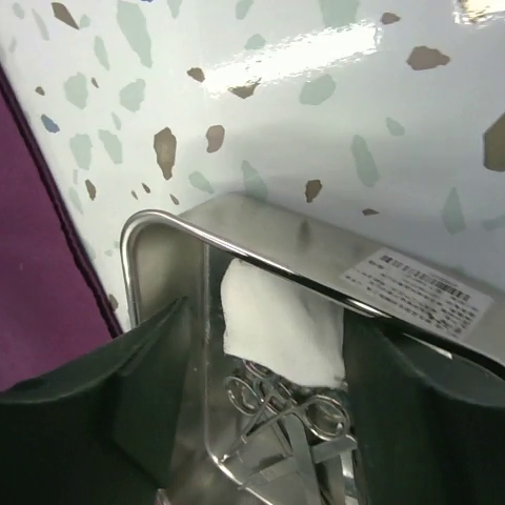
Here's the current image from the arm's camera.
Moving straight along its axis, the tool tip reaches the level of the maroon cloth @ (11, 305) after 13.8 centimeters.
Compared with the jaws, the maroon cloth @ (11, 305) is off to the left.
